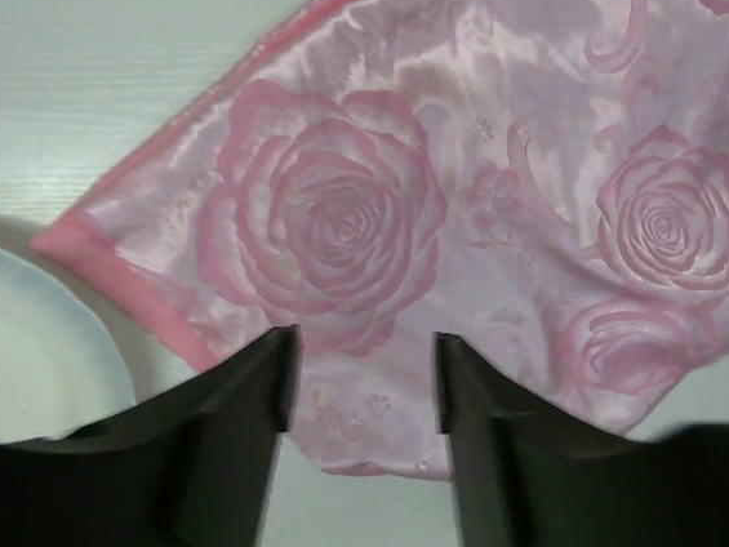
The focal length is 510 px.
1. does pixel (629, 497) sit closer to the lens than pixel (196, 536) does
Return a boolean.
true
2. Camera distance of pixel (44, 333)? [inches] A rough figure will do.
12
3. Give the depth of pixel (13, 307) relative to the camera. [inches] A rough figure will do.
12
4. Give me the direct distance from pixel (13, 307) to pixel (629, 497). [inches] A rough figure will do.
13
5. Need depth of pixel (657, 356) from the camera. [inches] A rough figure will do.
15
